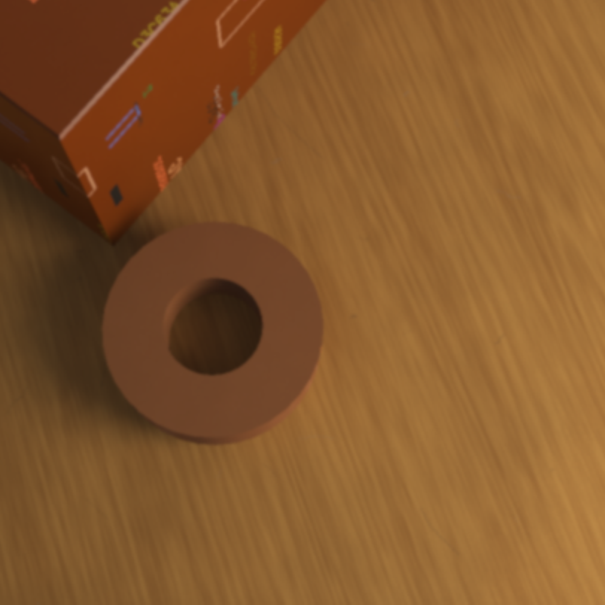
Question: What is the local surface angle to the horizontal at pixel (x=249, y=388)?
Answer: 0°

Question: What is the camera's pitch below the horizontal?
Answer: 75°

